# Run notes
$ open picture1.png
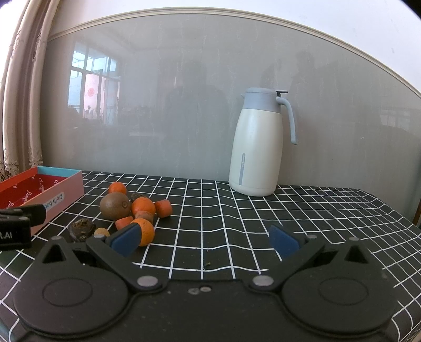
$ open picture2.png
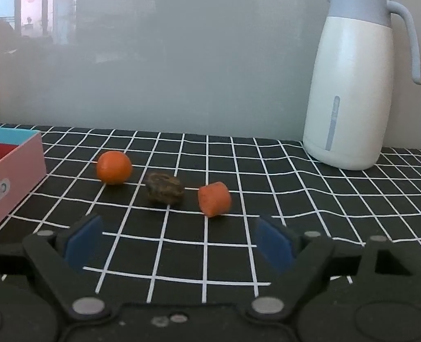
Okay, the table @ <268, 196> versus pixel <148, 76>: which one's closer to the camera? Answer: the table @ <268, 196>
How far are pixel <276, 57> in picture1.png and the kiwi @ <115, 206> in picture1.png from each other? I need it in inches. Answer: 23.1 inches
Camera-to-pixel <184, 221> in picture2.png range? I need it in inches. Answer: 11.3 inches
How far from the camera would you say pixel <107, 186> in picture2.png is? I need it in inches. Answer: 13.0 inches
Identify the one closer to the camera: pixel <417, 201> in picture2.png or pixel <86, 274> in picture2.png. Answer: pixel <86, 274> in picture2.png
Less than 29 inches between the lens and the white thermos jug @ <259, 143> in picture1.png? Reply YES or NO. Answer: YES
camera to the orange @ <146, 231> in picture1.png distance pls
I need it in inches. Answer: 10.0 inches
